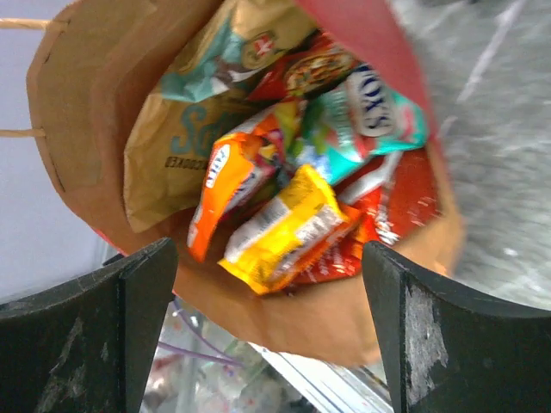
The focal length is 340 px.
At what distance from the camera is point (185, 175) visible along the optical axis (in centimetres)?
34.3

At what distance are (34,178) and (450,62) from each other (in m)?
0.670

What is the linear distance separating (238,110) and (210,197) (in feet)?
0.321

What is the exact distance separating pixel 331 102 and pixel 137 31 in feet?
0.552

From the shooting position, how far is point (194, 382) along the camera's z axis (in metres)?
1.559

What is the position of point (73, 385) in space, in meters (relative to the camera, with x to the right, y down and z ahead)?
(-0.049, 0.042, 0.078)

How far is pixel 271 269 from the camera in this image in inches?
12.91

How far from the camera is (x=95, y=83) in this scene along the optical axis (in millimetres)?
248

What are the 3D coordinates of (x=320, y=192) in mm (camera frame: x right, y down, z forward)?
(35, -11, 307)

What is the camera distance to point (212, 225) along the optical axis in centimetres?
29.7

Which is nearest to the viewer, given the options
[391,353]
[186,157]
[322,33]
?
[391,353]

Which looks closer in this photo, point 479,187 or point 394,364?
point 394,364

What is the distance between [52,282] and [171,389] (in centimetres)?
124.4

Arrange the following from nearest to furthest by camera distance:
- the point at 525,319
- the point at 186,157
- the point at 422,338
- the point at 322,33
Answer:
the point at 525,319 → the point at 422,338 → the point at 322,33 → the point at 186,157

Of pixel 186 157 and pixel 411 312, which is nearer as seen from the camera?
pixel 411 312

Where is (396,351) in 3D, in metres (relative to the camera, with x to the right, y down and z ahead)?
(0.037, 0.048, 0.109)

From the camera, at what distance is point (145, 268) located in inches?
4.61

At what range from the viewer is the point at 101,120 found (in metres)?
0.266

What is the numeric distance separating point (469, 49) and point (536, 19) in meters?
0.055

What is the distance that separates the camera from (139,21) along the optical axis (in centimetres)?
23.3

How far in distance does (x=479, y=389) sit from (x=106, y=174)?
11.59 inches

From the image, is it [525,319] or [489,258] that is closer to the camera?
[525,319]

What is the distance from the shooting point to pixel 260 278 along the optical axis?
0.330 meters
